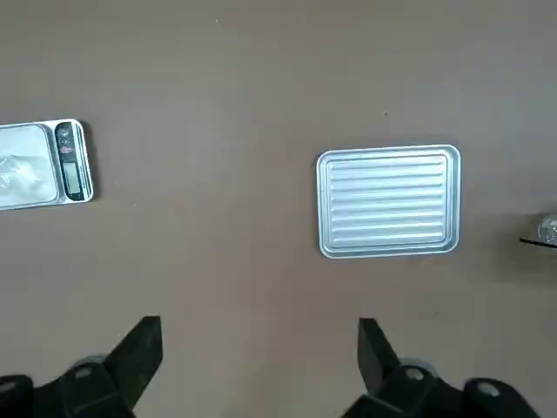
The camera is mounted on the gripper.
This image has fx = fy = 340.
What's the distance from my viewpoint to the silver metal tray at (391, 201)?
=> ~62.0 cm
